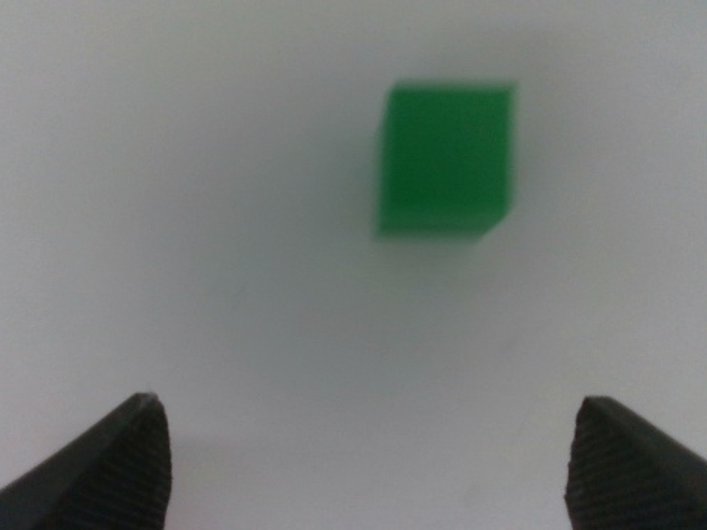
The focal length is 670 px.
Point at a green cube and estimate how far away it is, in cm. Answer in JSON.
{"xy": [445, 192], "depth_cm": 24.3}
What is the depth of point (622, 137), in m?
0.306
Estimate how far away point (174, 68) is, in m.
0.309
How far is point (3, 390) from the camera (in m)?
0.293
